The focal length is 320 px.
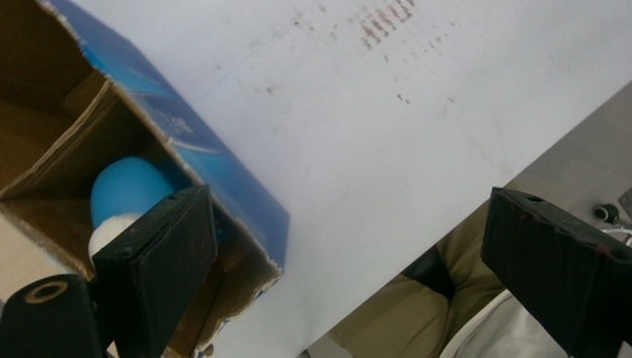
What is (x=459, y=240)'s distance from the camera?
1.892 feet

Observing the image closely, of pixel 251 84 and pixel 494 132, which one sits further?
pixel 494 132

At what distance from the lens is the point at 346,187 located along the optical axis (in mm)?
374

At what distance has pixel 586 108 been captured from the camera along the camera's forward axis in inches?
15.54

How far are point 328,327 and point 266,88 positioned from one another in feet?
0.944

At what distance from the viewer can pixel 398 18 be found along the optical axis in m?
0.360

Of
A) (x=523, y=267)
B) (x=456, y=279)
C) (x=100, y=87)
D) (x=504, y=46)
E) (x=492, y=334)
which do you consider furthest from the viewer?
(x=456, y=279)

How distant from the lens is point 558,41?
38.3 centimetres

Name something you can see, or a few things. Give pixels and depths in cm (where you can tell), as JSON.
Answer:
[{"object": "box", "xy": [225, 179]}, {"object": "sheet", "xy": [388, 126], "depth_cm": 37.1}, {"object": "bottle", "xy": [124, 188]}]

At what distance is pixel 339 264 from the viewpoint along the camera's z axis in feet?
1.252

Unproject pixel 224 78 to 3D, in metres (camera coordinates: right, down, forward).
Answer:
(-0.100, -0.110, 0.351)

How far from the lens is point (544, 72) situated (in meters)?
0.384

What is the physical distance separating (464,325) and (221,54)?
498 mm

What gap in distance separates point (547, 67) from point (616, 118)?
1.057m

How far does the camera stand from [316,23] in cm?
35.4

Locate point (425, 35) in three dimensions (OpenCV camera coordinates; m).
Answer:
(0.124, -0.164, 0.365)

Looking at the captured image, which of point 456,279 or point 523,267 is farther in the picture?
point 456,279

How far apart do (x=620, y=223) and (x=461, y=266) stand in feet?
3.249
